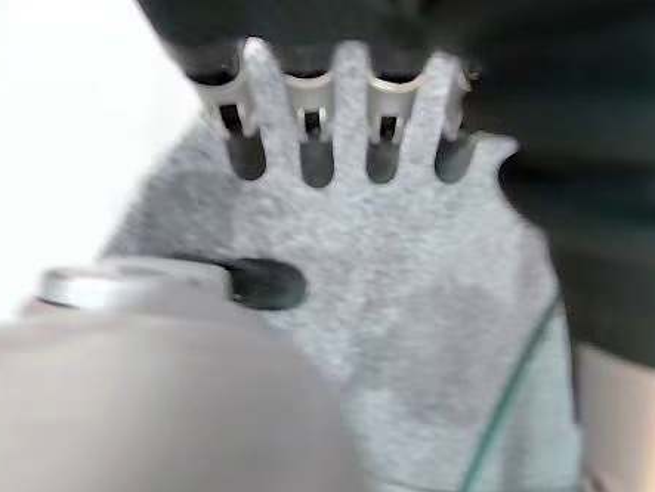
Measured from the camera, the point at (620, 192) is 4.6cm away.
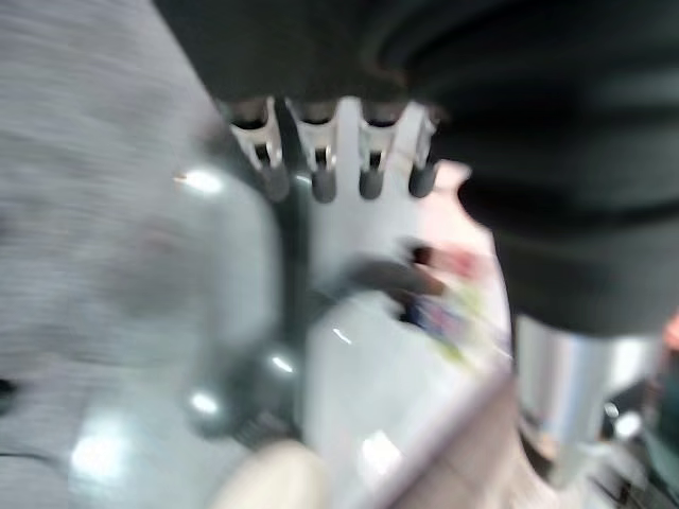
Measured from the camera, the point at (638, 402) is 6.8cm away.
